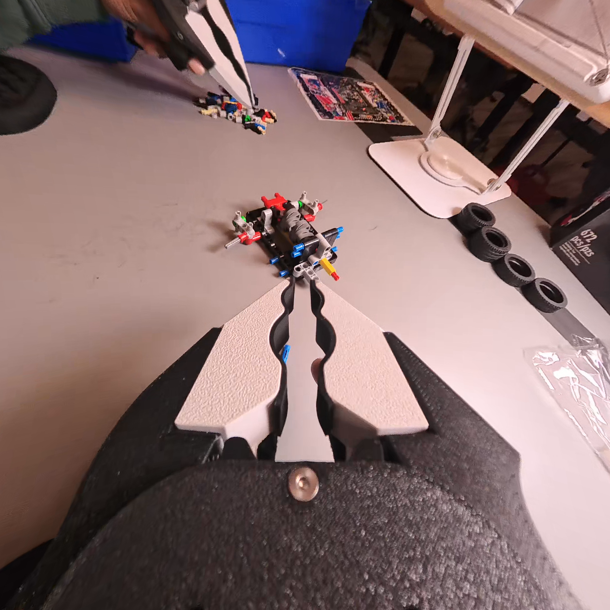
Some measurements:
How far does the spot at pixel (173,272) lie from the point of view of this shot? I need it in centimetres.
21.8
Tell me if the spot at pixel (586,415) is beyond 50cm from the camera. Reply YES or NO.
NO
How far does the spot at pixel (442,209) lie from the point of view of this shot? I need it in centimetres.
35.5
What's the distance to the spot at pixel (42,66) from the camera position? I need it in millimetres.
315
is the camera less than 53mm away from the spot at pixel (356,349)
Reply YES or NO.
NO
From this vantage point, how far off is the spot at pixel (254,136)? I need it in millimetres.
347
